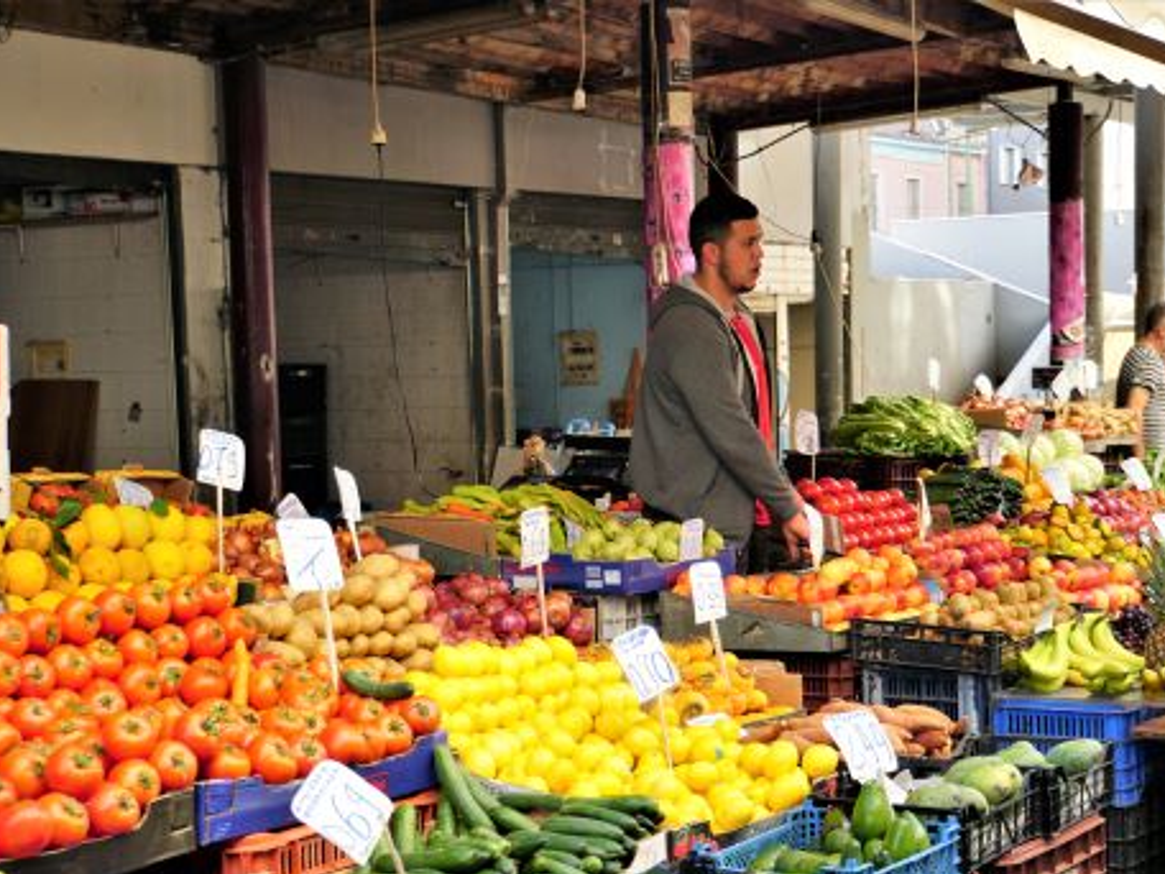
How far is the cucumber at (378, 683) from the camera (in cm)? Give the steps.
Edge pixels: (341, 678), (414, 694)
Actual size ≈ 19.6 cm
Apparent size = √((414 - 341)² + (694 - 678)²) = 75 px
Focal length ≈ 1840 px
Depth = focal length × actual size / apparent size = 1840 × 19.6 / 75 = 480.9 cm
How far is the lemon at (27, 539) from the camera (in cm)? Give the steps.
Edge pixels: (6, 537), (53, 537)
Actual size ≈ 13.8 cm
Apparent size = 53 - 6 = 47 px
Depth = focal length × actual size / apparent size = 1840 × 13.8 / 47 = 540.3 cm
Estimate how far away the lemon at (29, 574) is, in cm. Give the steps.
Edge pixels: (26, 549), (26, 599)
Actual size ≈ 14.5 cm
Apparent size = 599 - 549 = 50 px
Depth = focal length × actual size / apparent size = 1840 × 14.5 / 50 = 533.6 cm
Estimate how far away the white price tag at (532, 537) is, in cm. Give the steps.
Edge pixels: (534, 507), (535, 567)
Actual size ≈ 21.0 cm
Apparent size = √((535 - 534)² + (567 - 507)²) = 60 px
Depth = focal length × actual size / apparent size = 1840 × 21.0 / 60 = 644.0 cm
